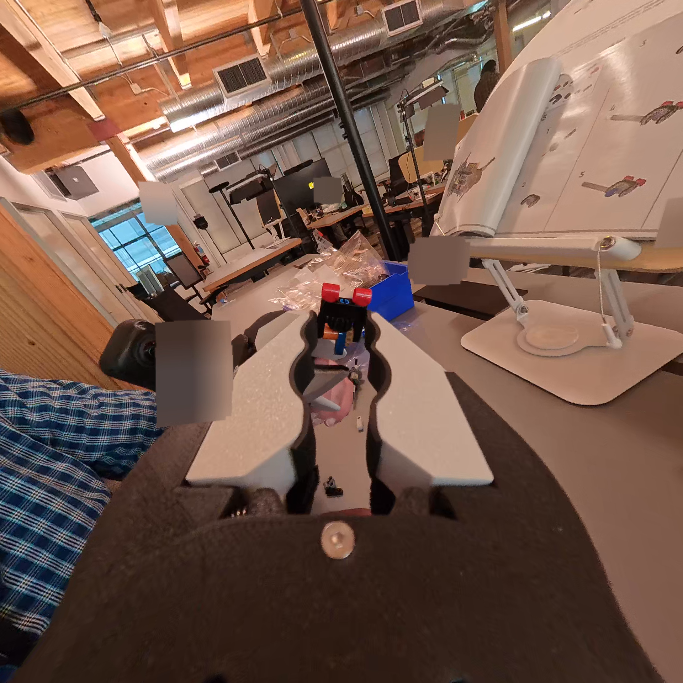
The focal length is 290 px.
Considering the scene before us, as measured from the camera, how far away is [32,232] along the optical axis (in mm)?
3401

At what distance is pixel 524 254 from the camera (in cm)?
32.4

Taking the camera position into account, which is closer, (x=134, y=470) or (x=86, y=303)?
(x=134, y=470)

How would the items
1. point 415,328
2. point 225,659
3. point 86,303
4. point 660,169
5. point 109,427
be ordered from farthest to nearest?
point 86,303 > point 415,328 > point 109,427 > point 660,169 > point 225,659

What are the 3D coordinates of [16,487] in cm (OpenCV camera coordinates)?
(-31.5, 14.1, 27.8)

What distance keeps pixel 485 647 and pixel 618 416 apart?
1.234 feet

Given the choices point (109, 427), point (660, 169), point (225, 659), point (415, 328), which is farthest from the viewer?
point (415, 328)

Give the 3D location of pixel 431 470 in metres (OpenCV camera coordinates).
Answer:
(0.020, 0.029, 0.065)

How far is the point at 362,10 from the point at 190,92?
3260 mm

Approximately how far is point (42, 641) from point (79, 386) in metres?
0.48

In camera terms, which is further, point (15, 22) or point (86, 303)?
point (15, 22)

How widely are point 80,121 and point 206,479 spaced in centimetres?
597.4

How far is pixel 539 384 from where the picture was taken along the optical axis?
1.196 ft

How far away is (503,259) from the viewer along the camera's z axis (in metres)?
0.36

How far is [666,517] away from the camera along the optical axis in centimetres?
22.4

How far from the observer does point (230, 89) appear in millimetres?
3809

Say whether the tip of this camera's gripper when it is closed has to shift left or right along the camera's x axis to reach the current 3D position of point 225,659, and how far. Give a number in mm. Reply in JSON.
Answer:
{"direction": "left", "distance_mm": 16}

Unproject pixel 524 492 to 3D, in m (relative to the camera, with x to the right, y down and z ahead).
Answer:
(0.039, 0.032, 0.060)

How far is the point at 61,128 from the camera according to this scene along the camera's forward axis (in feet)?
12.54

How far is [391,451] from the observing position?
2.72 inches

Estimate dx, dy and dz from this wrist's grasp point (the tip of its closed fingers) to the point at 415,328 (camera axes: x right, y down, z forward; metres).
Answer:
(0.156, -0.013, 0.454)

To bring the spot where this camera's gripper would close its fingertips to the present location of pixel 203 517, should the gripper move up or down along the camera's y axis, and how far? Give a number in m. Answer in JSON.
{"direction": "down", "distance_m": 0.049}

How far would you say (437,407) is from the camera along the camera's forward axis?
0.08 meters

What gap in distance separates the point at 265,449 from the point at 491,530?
5.0 cm

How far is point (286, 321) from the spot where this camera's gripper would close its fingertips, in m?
0.07

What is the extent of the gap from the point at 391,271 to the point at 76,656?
0.73 m

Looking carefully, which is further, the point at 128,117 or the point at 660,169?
the point at 128,117
